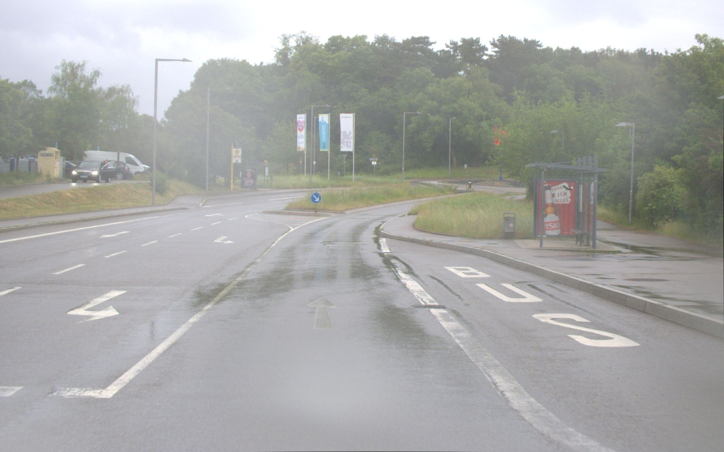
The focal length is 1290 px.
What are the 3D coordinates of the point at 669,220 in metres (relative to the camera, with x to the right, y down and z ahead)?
(12.08, -0.03, 50.38)

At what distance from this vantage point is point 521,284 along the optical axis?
66.2ft

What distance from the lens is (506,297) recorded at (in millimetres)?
18073

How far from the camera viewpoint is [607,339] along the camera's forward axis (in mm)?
12949

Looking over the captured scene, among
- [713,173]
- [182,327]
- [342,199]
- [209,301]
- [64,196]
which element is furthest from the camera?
[342,199]

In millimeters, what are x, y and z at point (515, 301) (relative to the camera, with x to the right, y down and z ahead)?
(2095, 1065, 17337)

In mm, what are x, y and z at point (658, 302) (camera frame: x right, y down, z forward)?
(3928, 1060, 16959)

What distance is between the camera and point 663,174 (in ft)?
170

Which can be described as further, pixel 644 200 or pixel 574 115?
pixel 574 115

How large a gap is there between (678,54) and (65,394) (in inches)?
2112

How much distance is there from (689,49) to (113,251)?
1565 inches

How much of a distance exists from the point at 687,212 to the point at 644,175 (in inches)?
335

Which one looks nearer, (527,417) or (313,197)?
(527,417)

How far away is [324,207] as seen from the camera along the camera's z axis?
7037cm

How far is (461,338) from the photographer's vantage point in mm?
13157

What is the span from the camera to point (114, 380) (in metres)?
9.85

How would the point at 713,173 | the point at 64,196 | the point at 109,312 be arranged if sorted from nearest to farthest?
1. the point at 109,312
2. the point at 713,173
3. the point at 64,196

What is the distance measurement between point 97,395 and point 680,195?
145 feet

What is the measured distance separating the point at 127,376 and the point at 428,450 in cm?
351

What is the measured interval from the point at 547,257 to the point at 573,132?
176 ft

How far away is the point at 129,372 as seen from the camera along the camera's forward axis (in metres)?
10.4

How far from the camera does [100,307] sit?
15531 mm

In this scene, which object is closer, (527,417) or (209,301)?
(527,417)
